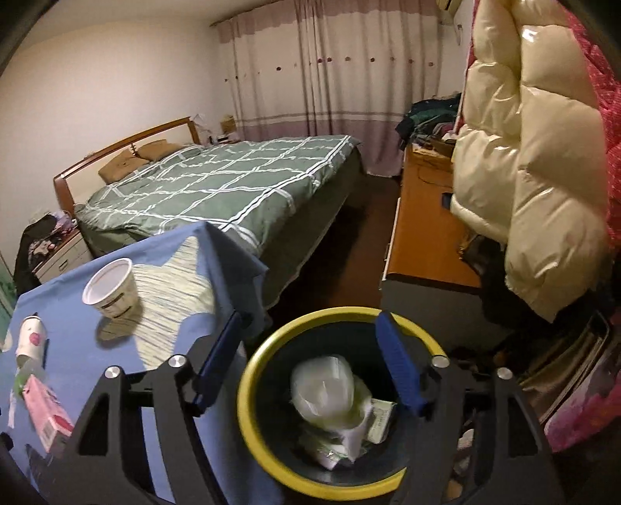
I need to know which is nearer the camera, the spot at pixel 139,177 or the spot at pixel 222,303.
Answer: the spot at pixel 222,303
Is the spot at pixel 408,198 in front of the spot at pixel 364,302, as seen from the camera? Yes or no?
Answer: yes
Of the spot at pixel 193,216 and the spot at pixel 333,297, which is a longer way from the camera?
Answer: the spot at pixel 333,297
